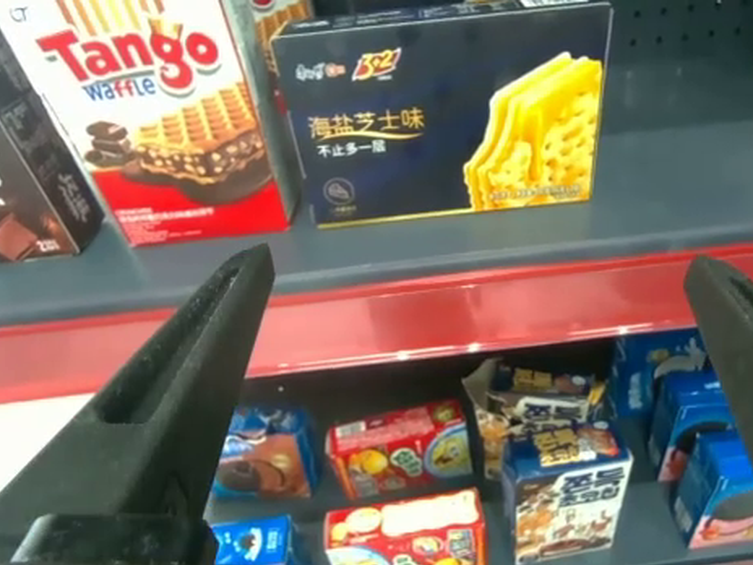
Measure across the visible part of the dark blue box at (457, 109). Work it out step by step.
Actual span ~ 15.9 cm
Opposite edges: (289, 126), (602, 95)
Span in pixels = sqrt((602 - 289)**2 + (126 - 95)**2) = 315 px
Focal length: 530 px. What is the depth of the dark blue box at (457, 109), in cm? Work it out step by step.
Depth = focal length * actual span / span in pixels = 530 * 15.9 / 315 = 26.8 cm
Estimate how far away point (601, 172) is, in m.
0.319
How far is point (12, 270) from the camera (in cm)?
30.0
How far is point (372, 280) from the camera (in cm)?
26.5
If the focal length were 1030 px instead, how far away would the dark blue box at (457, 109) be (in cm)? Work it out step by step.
Depth = focal length * actual span / span in pixels = 1030 * 15.9 / 315 = 52.0 cm
